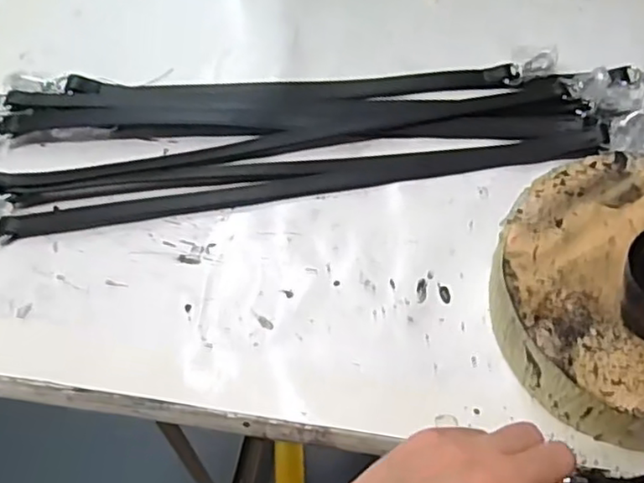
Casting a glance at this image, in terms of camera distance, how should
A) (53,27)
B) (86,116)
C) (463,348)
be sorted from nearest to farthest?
(463,348), (86,116), (53,27)

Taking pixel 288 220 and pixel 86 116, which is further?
pixel 86 116

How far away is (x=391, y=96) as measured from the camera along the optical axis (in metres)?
0.550

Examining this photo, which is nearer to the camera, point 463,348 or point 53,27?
point 463,348

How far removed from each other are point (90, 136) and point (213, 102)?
0.099 meters

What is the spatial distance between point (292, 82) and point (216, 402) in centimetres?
28.9

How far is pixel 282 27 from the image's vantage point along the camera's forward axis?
2.067 ft

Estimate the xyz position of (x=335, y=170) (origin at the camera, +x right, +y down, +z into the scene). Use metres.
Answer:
(0.014, -0.055, 0.517)

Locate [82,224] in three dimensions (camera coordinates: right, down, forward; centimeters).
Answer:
(-17.0, -1.1, 49.9)

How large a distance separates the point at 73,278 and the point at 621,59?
19.30 inches

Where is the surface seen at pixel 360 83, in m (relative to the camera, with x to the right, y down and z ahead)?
(0.037, -0.134, 0.562)

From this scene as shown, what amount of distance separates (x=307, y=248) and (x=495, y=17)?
311 millimetres

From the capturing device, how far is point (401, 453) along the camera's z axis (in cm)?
29.6

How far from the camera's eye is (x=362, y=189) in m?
0.507

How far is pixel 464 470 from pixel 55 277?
0.322 m

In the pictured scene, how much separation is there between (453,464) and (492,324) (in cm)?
16.4

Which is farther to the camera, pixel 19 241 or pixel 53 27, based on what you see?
pixel 53 27

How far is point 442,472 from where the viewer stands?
281 mm

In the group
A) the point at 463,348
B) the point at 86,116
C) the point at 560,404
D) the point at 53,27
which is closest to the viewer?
the point at 560,404

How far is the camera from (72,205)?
0.509 m

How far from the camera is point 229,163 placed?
52.4 centimetres

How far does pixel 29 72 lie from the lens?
1.793ft

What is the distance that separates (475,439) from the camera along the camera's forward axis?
296 mm
